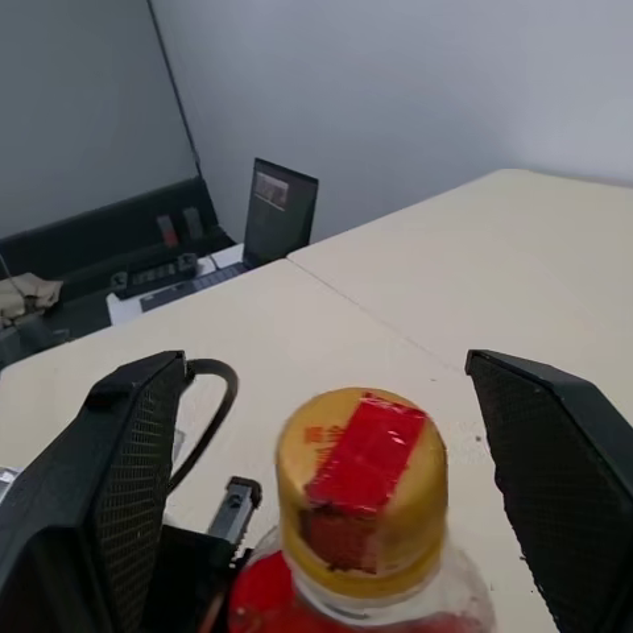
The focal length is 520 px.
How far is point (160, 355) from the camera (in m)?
0.098
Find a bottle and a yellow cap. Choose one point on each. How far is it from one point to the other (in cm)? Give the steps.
Bottle: pixel (360, 557), depth: about 8.5 cm
Yellow cap: pixel (401, 534), depth: about 8.4 cm
Offset in the image plane: about 0.8 cm
Depth offset = 8.5 - 8.4 = 0.1 cm
Total distance = sqrt(offset in the image plane^2 + depth offset^2) = sqrt(0.8^2 + 0.1^2) = 0.8 cm
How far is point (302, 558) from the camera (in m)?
0.091
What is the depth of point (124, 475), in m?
0.068
